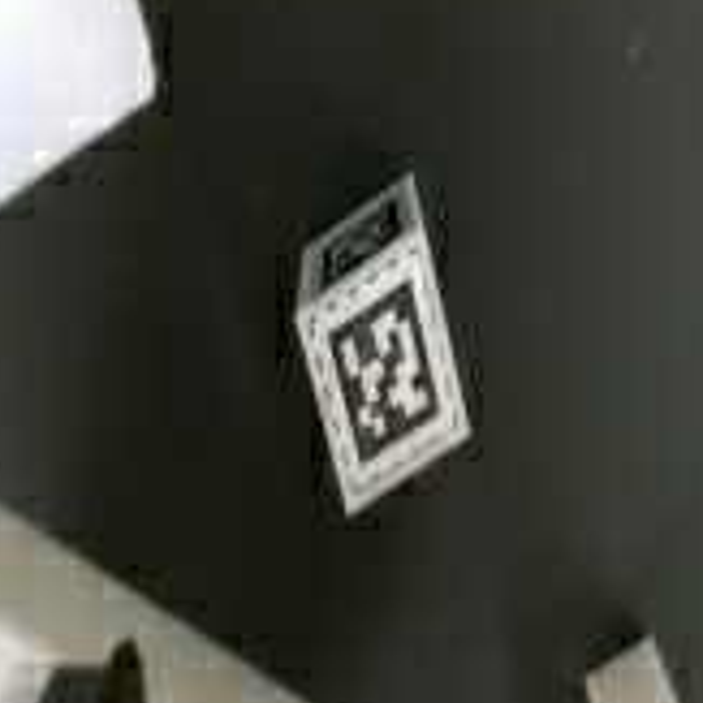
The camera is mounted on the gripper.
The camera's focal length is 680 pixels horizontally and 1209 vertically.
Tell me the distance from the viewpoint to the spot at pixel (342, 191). Roughly 17.5 cm from the viewpoint.
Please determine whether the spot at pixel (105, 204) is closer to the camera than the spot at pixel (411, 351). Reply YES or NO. NO
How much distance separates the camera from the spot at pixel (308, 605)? About 19.9 cm.
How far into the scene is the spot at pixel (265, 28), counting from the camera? It's 16.7 cm away.
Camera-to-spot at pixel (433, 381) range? Around 15.3 cm.
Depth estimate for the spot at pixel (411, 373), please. Approximately 15.2 cm.
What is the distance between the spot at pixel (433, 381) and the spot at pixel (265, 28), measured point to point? roughly 6.4 cm
